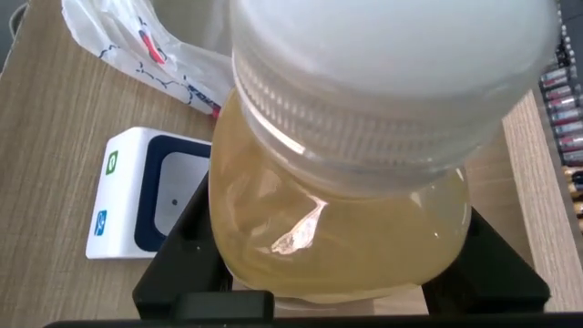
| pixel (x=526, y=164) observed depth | 0.24 meters |
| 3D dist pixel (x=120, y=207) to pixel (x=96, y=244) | 0.04 meters |
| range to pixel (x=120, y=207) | 0.20 meters |
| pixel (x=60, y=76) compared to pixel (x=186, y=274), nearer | pixel (x=186, y=274) |
